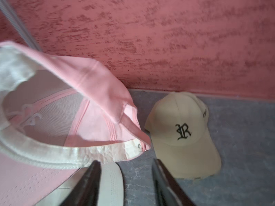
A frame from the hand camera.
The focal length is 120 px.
Right now, the white sweatband seen at (47, 153) is 13.4 centimeters from the gripper tips.
The black letter seen at (179, 128) sits 32.5 centimeters from the camera.
Compared with the fingertips, the black letter seen at (179, 128) sits off to the side by 15.2 centimeters to the right.
